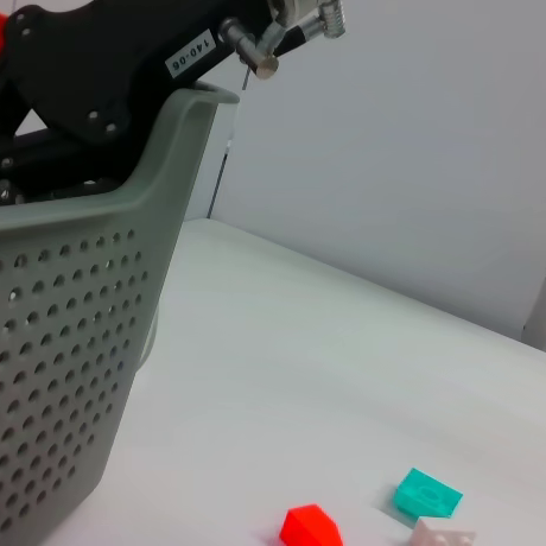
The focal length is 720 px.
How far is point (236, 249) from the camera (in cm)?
79.8
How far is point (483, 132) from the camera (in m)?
0.783
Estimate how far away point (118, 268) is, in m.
0.256
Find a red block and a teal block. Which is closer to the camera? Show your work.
Red block: at (311, 526), depth: about 32.5 cm
Teal block: at (426, 494), depth: about 40.1 cm
Depths: 32.5 < 40.1
Closer to the camera: red block
